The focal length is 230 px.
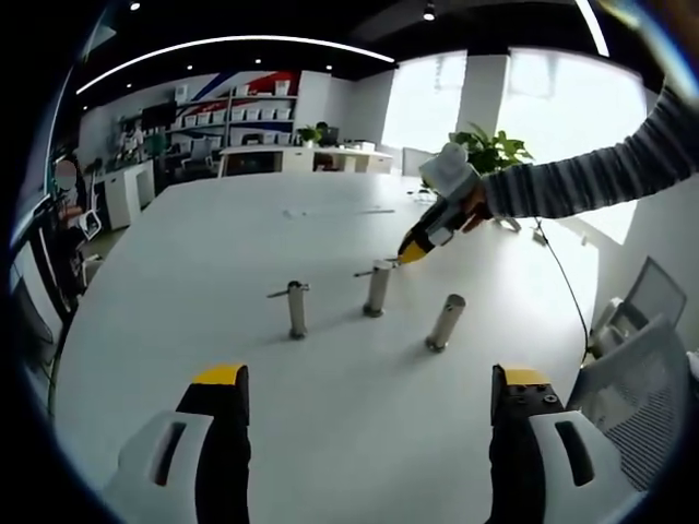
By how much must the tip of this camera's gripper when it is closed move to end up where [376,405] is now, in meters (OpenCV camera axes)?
(0.006, 0.057, 0.053)

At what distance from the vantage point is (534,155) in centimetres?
178.3

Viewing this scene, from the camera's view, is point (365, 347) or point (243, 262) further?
point (243, 262)

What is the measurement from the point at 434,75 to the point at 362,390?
4.150m

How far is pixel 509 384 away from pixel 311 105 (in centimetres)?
563.0

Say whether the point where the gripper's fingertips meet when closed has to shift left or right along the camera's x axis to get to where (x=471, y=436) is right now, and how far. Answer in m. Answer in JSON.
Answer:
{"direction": "right", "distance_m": 0.087}

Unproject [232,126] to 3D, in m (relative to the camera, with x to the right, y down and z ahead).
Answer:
(-2.690, -2.847, 3.471)

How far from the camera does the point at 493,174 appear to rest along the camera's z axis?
0.268 metres

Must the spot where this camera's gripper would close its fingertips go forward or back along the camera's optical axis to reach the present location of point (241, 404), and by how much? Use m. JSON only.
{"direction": "back", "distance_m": 0.046}

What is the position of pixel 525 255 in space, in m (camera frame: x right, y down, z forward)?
(0.445, -0.030, 0.532)

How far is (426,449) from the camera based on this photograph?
135mm

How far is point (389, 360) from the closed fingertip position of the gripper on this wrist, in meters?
0.104

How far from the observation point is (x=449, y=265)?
1.321 ft

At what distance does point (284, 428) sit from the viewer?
0.137 meters

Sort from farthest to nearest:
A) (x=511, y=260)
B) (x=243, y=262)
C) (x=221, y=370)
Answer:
(x=511, y=260) > (x=243, y=262) > (x=221, y=370)

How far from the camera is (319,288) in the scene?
0.293 meters

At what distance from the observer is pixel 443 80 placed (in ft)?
8.272

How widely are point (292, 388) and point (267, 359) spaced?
0.039 metres

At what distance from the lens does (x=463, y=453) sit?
12.9cm

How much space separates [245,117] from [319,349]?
5107mm

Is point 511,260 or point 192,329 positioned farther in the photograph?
point 511,260

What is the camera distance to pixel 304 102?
4049 millimetres

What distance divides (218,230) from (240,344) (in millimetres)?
297

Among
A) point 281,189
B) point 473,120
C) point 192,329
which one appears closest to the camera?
point 192,329

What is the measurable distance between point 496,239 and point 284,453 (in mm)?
681

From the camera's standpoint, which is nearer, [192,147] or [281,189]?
[281,189]

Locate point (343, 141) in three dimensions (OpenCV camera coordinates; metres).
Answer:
(-0.381, -2.204, 3.638)
